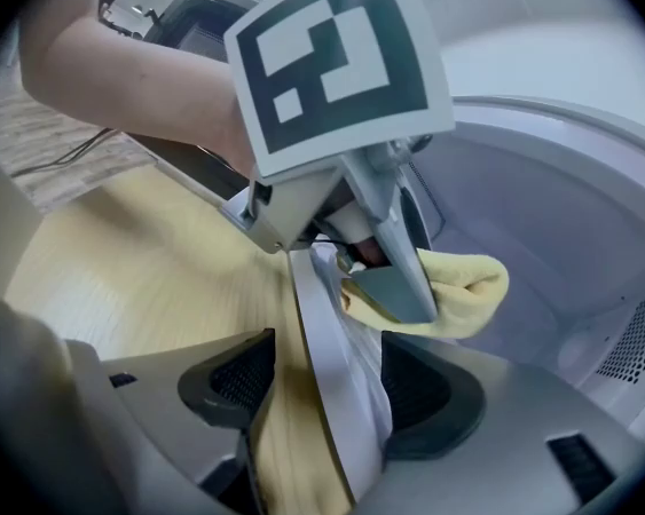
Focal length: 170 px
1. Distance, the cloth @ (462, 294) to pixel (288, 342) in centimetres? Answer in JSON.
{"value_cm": 14.4}
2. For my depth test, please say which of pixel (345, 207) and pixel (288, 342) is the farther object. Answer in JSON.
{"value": "pixel (288, 342)"}
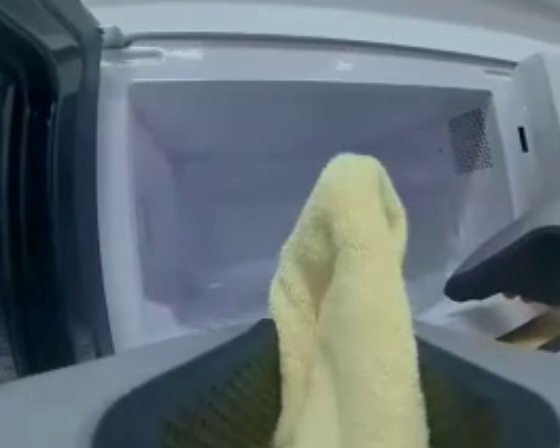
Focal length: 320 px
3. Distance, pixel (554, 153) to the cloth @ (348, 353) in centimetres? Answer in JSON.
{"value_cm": 26.1}
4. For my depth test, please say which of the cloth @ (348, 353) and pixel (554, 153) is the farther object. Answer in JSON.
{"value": "pixel (554, 153)"}
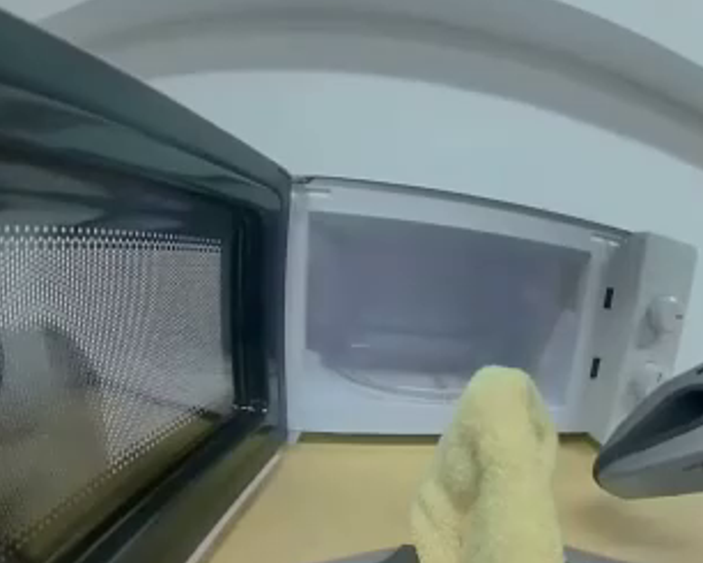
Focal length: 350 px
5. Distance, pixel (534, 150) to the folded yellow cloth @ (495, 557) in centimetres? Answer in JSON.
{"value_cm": 80.6}
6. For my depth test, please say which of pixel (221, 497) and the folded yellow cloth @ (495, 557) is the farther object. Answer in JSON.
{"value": "pixel (221, 497)"}
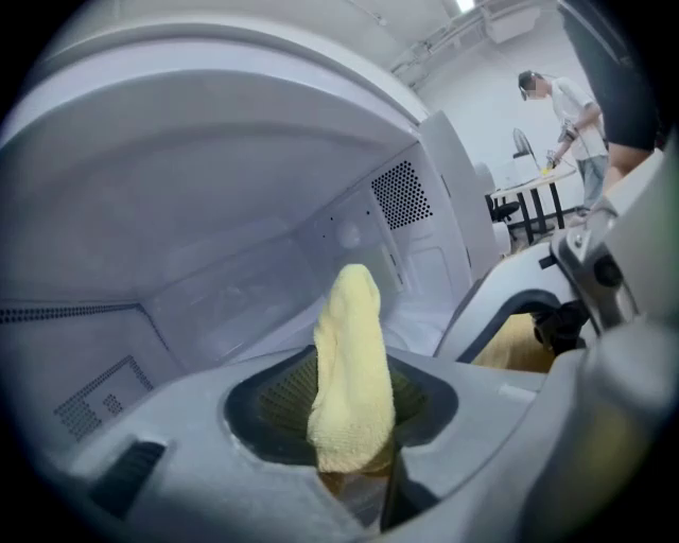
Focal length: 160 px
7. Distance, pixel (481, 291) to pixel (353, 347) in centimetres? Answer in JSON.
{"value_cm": 7.5}
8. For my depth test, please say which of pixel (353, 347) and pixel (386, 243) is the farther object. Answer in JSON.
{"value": "pixel (386, 243)"}
